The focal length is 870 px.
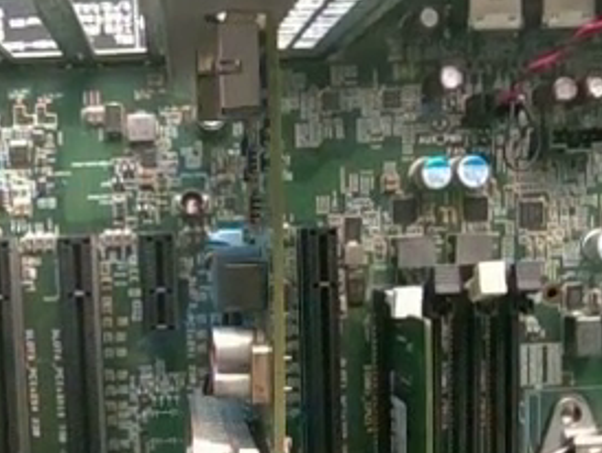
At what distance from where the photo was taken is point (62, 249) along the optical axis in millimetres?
214

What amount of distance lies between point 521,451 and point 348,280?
0.066 meters

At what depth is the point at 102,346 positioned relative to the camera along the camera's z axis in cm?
22.0

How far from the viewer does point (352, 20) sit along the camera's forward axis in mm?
185

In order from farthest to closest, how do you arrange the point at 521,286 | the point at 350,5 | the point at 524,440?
the point at 524,440, the point at 521,286, the point at 350,5

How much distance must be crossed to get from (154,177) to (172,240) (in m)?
0.017

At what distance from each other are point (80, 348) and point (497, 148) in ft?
0.394

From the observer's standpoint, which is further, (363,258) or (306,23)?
(363,258)

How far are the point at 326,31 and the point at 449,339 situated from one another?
8.7 centimetres

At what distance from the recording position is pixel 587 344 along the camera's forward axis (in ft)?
0.772

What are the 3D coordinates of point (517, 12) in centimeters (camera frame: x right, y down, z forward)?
(5.1, -5.1, 21.9)

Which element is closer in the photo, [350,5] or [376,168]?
[350,5]

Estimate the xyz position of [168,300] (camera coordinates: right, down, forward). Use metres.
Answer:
(-0.034, 0.019, 0.216)

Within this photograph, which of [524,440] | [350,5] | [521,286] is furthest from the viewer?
[524,440]

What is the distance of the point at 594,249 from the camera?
0.770ft

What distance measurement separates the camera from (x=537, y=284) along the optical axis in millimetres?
219

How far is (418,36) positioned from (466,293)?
2.62 inches

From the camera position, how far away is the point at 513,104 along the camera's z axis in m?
0.225

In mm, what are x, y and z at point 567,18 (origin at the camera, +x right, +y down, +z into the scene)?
(63, -50, 221)

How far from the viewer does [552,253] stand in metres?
0.238

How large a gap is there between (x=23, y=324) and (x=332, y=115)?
0.317 ft

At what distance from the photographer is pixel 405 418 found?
0.214 meters
